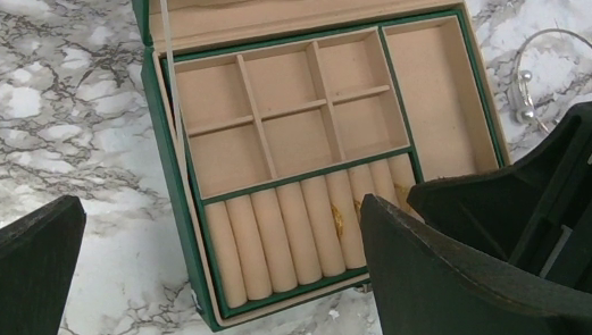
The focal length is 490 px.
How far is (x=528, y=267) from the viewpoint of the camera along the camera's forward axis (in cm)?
23.7

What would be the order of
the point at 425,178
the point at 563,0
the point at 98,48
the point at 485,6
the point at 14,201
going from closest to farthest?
the point at 14,201, the point at 98,48, the point at 425,178, the point at 485,6, the point at 563,0

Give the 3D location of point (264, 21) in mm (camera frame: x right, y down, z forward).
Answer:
(-21, -92, 305)

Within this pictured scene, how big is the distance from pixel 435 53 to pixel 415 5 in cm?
4.3

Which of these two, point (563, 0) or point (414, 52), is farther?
point (563, 0)

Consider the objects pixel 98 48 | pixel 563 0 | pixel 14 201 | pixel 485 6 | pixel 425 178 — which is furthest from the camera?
pixel 563 0

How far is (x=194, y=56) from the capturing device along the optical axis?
0.289m

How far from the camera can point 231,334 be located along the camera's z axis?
34.2 cm

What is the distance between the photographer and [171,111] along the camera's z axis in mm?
283

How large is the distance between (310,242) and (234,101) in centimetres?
10.0

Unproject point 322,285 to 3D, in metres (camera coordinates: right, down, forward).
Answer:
(0.015, 0.071, 0.305)

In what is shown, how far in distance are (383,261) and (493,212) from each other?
14.6cm

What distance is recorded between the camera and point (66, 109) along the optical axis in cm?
31.5

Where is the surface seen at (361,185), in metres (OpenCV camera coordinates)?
(0.041, 0.011, 0.322)

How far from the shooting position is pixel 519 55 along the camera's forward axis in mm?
447

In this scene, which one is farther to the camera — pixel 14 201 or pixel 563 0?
pixel 563 0

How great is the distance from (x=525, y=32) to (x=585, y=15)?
0.243ft

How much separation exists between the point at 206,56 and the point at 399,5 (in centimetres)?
14.1

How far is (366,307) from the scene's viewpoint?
378 mm

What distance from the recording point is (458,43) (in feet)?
1.180

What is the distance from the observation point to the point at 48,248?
0.115m

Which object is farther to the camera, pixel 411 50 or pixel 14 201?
pixel 411 50

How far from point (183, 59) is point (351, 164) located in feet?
0.407
